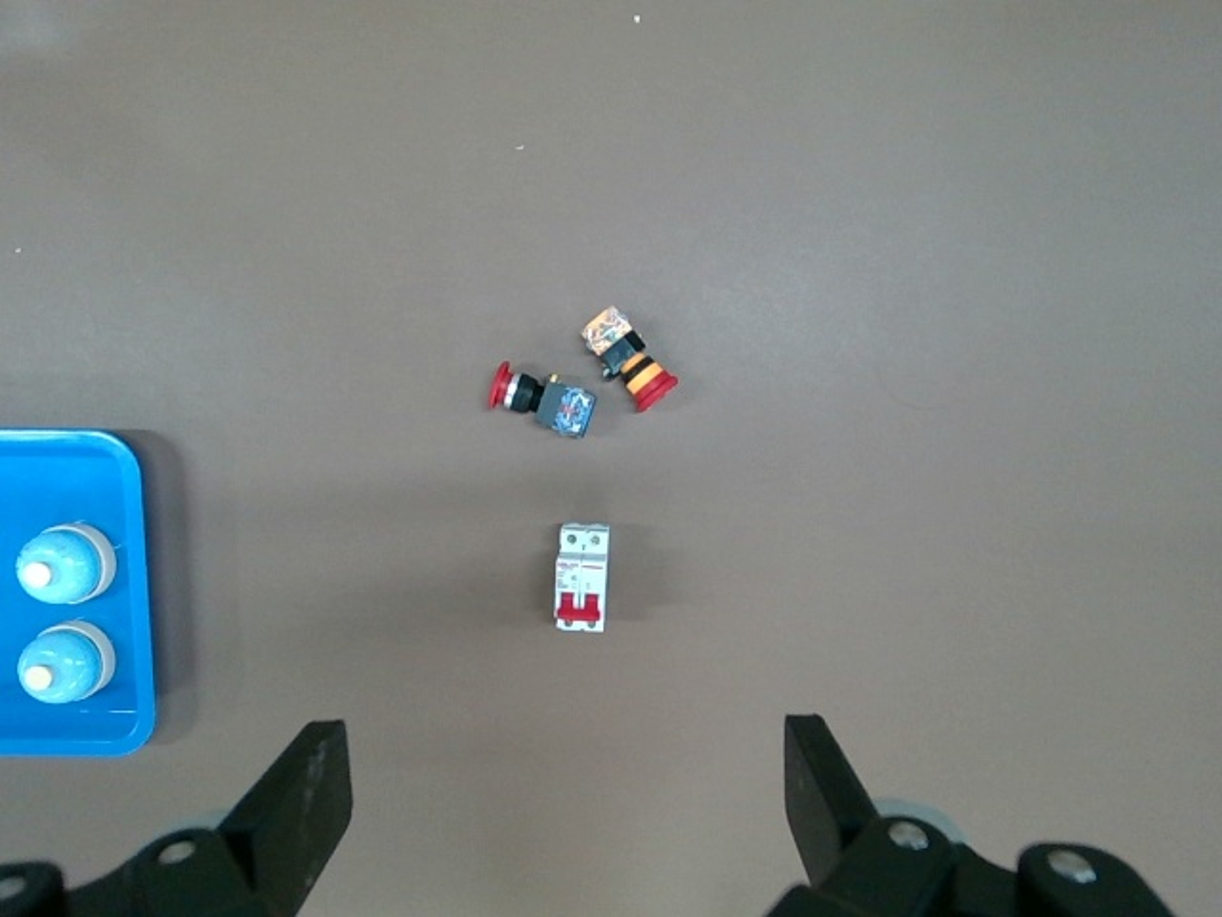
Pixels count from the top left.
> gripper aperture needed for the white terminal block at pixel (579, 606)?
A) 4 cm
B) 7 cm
A)
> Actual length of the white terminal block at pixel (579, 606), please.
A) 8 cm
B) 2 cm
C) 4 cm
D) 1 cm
A)
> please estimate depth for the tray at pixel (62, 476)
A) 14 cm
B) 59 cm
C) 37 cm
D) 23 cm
B)
